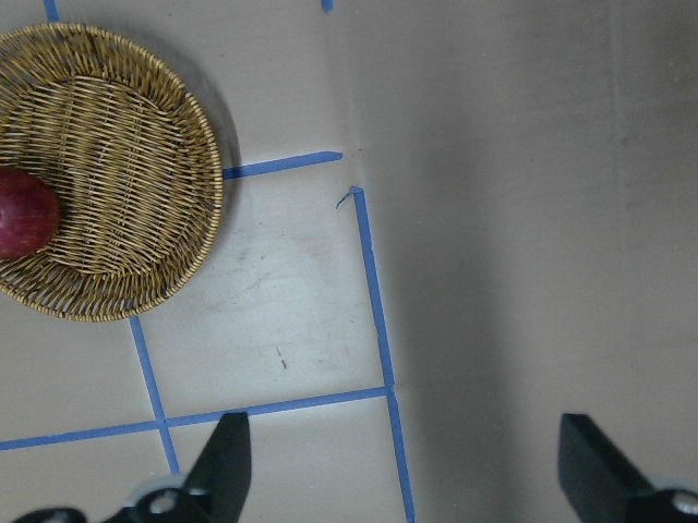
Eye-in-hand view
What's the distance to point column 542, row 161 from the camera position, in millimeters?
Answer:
454 mm
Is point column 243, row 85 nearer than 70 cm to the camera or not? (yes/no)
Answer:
Yes
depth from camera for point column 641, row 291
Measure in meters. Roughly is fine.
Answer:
0.49 m
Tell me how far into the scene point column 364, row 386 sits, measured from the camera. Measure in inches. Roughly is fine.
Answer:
20 in
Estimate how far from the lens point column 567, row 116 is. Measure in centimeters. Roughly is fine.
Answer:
44 cm
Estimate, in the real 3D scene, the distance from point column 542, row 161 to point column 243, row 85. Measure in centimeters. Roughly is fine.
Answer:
27 cm
